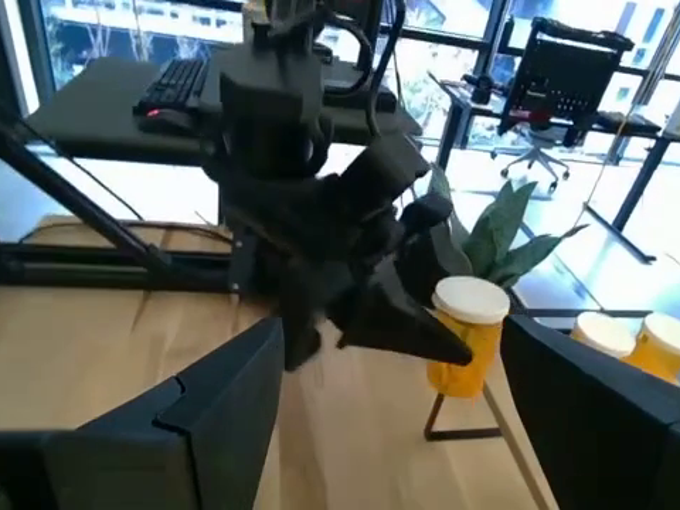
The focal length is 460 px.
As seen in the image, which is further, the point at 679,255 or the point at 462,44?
the point at 462,44

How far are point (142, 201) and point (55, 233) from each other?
0.591 ft

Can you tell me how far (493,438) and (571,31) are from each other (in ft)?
7.041

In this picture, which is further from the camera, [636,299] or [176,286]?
[636,299]

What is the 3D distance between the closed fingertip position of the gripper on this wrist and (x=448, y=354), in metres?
0.198

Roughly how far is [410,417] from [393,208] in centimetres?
29.8

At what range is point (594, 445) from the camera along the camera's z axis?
0.232 ft

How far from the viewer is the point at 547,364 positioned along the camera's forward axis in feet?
0.274

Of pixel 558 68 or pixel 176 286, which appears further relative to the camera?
pixel 558 68

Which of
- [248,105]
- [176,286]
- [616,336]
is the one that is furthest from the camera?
[176,286]

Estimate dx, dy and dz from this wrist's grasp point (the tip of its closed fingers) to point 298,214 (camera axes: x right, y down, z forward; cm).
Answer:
(-4.3, -4.6, 20.9)

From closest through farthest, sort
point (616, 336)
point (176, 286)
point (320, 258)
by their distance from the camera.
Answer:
1. point (320, 258)
2. point (616, 336)
3. point (176, 286)

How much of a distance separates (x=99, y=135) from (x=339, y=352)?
2.122ft

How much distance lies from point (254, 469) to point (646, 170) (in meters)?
3.436

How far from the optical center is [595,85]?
2.168 m

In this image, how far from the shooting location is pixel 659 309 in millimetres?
2340

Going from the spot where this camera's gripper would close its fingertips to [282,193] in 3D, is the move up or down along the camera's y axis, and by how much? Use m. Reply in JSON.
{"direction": "up", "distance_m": 0.061}

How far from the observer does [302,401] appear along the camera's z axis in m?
0.515

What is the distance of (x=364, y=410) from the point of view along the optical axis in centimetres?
51.7

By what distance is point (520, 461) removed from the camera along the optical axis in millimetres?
327

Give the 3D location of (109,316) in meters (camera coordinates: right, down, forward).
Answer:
(-0.288, 0.077, 0.581)

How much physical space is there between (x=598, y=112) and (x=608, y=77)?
0.186 metres

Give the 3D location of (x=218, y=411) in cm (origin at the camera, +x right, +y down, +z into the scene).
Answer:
(-1.8, 2.3, 6.8)

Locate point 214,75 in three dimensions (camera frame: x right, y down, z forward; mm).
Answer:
(-283, -405, 1044)

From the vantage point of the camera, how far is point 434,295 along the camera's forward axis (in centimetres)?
30.3

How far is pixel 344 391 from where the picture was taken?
0.535 meters

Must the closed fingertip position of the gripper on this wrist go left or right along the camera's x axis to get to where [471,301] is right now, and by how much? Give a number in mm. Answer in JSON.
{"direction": "right", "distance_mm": 72}
